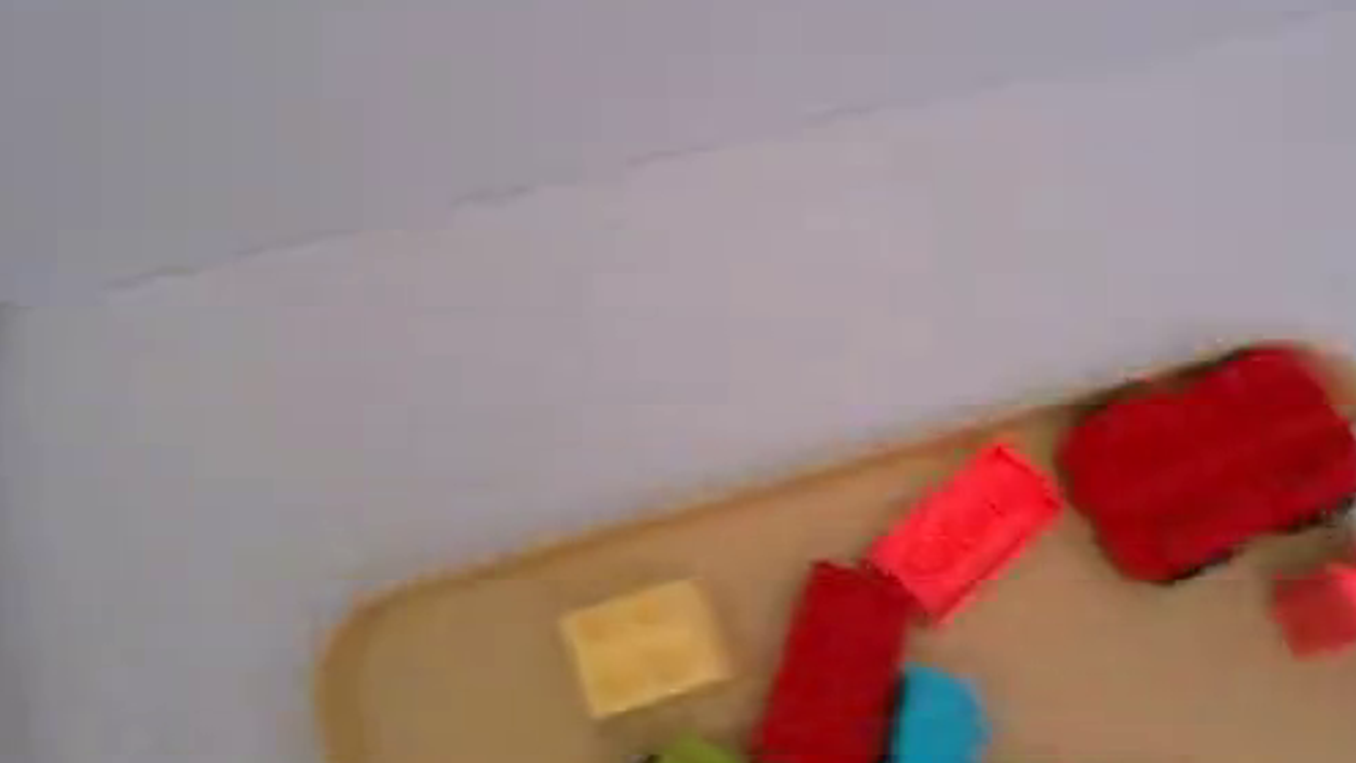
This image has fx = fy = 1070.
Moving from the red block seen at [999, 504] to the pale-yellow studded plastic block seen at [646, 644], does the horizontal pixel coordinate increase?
no
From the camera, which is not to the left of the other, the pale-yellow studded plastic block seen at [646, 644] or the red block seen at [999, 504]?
the red block
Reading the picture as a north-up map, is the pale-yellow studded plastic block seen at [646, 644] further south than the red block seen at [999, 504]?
yes
